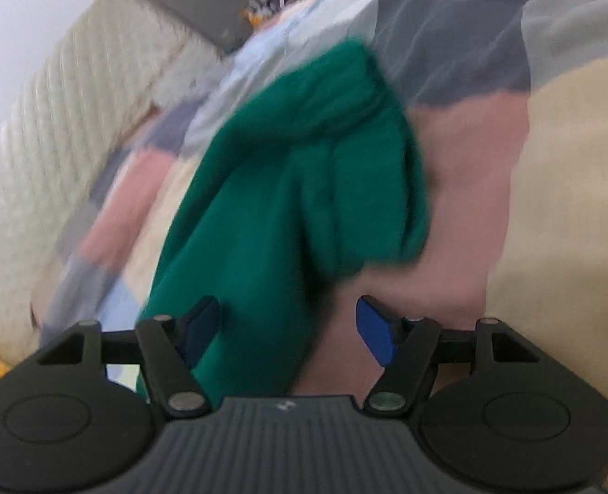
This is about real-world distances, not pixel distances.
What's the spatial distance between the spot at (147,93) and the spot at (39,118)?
about 35.1cm
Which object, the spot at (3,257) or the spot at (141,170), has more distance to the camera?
the spot at (3,257)
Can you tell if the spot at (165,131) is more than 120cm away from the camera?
no
